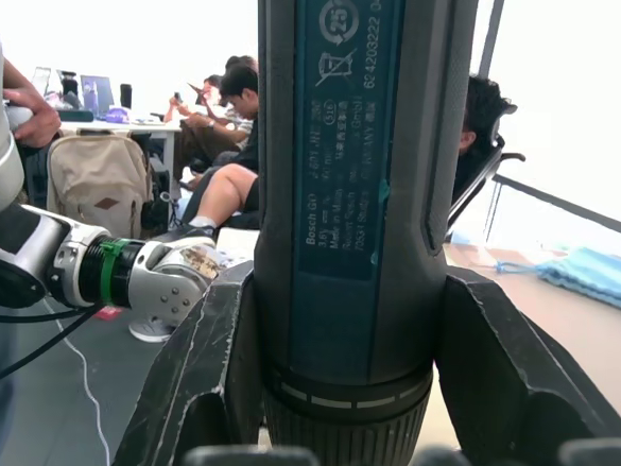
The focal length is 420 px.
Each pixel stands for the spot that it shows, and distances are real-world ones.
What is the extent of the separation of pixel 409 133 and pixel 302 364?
1.83 inches

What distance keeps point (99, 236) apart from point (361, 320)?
34.0 cm

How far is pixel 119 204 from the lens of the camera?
1.18m

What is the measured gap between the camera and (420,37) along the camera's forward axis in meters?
0.06

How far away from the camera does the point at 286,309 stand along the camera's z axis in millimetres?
77

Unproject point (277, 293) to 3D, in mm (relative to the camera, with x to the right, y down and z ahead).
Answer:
(-6, 11, 77)

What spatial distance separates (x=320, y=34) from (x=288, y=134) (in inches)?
0.60

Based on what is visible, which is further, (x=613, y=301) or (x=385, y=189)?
(x=613, y=301)

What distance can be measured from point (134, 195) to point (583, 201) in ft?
3.89

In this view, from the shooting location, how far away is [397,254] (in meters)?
0.07

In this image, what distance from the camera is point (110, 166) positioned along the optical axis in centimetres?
115.0

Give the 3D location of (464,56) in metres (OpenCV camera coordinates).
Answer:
(0.024, -0.027, 0.063)

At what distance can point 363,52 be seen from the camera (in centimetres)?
6.0

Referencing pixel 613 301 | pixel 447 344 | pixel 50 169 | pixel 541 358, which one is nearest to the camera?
pixel 541 358

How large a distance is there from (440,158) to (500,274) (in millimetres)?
666

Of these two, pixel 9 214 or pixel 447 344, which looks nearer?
pixel 447 344

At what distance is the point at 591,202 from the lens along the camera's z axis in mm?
989

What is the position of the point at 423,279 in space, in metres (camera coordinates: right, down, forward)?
(0.020, 0.008, 0.073)

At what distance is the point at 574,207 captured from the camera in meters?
1.00

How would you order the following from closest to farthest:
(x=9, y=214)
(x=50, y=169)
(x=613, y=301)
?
(x=9, y=214) < (x=613, y=301) < (x=50, y=169)

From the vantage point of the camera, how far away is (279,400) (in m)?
0.09

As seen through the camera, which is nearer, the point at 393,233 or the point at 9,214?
the point at 393,233
